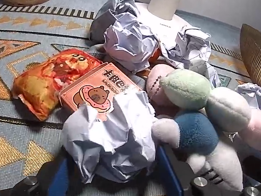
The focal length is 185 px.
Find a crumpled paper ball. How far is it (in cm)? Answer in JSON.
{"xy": [113, 141], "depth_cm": 10.0}
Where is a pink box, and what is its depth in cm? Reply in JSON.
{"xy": [98, 89], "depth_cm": 14.6}
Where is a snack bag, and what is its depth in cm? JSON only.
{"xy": [53, 80], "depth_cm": 13.8}
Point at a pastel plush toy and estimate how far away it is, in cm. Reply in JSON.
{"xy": [203, 113], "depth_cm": 11.8}
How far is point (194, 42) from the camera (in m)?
0.186
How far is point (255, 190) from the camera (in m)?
0.061
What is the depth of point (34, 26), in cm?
22.2
